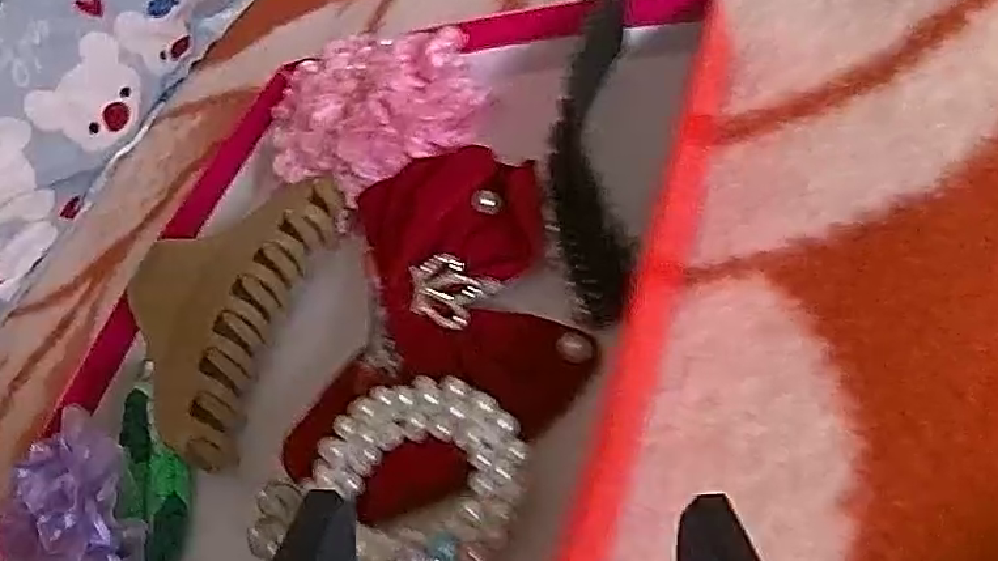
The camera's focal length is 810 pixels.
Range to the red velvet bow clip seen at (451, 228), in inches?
9.9 inches from the camera.

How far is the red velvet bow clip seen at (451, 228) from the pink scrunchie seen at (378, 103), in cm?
I'd say 6.5 centimetres.

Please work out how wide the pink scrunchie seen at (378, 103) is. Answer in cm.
Probably around 8.1 centimetres.

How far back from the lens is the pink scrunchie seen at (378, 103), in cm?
Maybe 28.3 centimetres.

